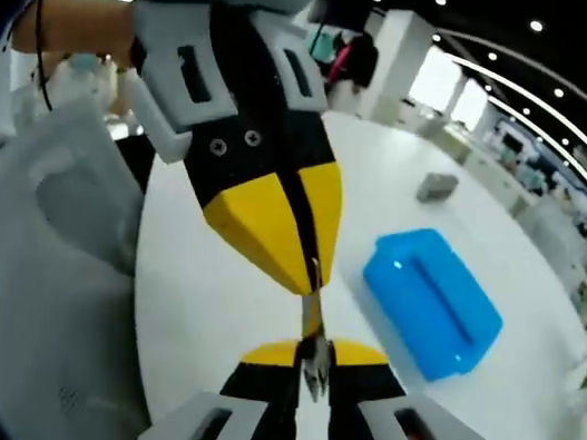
[request] Quick one: depth of the surface at (389, 343)? A rough figure will do. Use a full sentence.
[reply] Looking through the camera, the surface at (389, 343) is about 20 cm away.
[request] The surface at (179, 214) farther than the surface at (222, 372) by? A rough figure will do. Use a full sentence.
[reply] From the viewpoint, the surface at (179, 214) is farther than the surface at (222, 372) by approximately 11 cm.
[request] How far is the surface at (478, 124) located from the surface at (222, 372)? A rough figure will do. Use a full sentence.
[reply] Measured in 3D, the distance from the surface at (478, 124) to the surface at (222, 372) is 624 cm.
